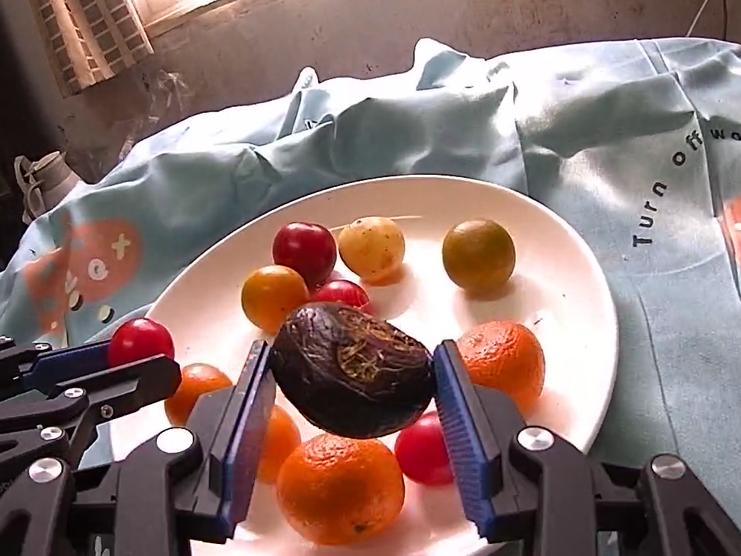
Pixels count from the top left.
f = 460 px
(1) 0.095 m of clearance, enough for the dark fruit? True or false?
Solution: True.
(2) At what distance from the camera does the dark fruit appear, in m?
Solution: 0.107 m or so.
